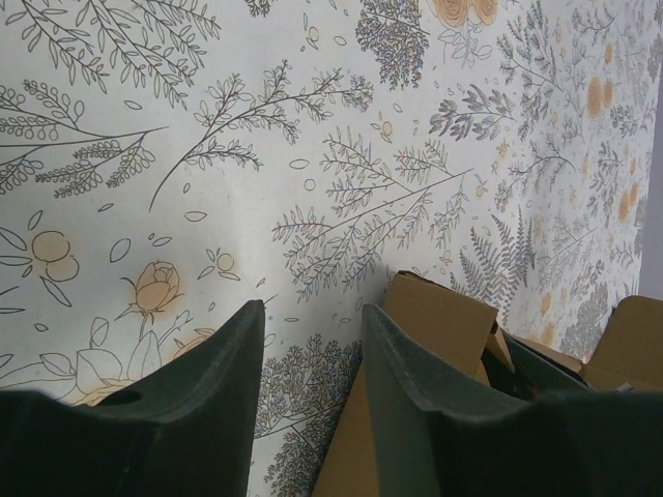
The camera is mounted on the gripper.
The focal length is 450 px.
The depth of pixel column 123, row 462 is 0.048 metres.
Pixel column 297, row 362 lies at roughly 0.217 metres from the camera.
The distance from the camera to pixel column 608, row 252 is 0.541 metres.
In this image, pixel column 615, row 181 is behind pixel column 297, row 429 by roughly 0.302 metres.
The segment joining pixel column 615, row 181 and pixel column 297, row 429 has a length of 0.491 metres.
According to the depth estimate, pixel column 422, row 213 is 0.272 metres from the camera.
